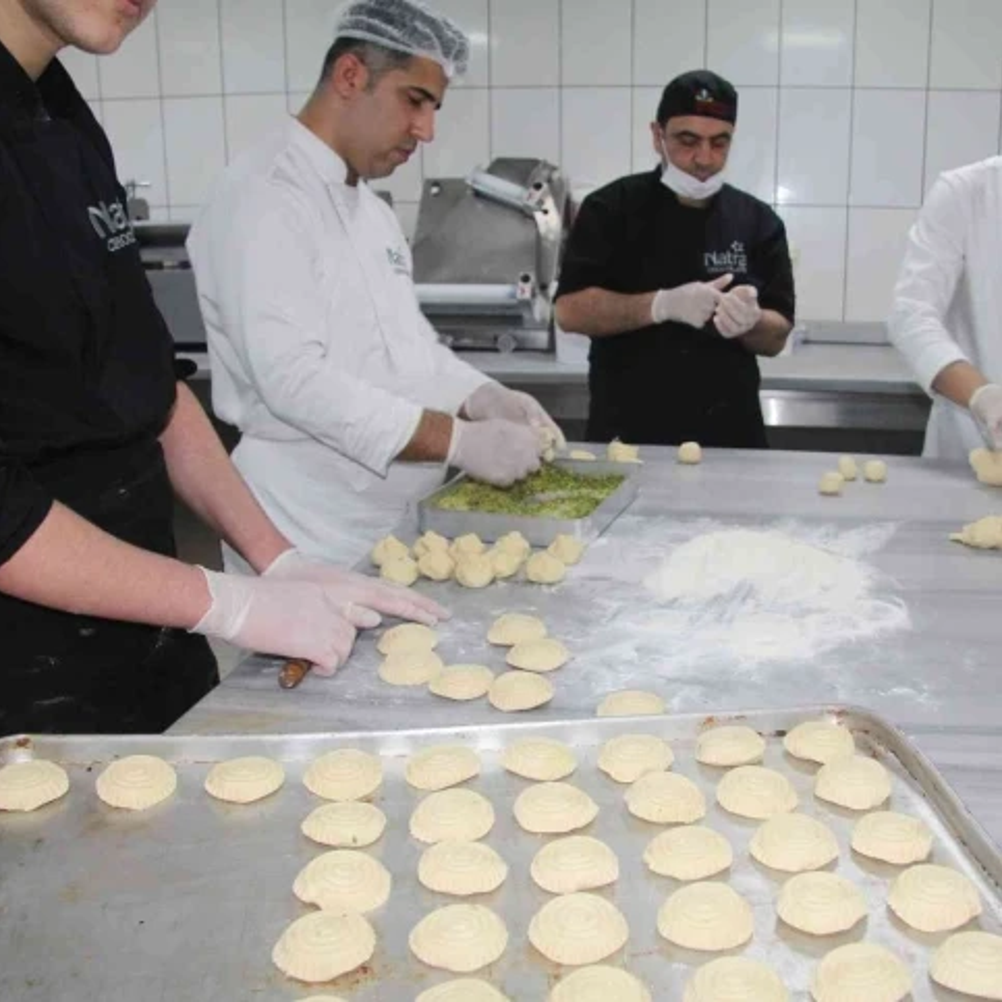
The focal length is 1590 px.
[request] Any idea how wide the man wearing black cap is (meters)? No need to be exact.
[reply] 0.5 metres
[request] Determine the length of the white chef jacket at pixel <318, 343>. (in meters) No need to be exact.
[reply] 0.7 metres
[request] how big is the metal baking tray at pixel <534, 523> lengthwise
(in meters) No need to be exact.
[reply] 0.3 metres
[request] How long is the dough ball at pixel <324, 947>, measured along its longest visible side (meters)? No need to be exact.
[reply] 0.1 metres
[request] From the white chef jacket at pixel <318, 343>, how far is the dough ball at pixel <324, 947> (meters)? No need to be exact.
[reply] 1.2 metres
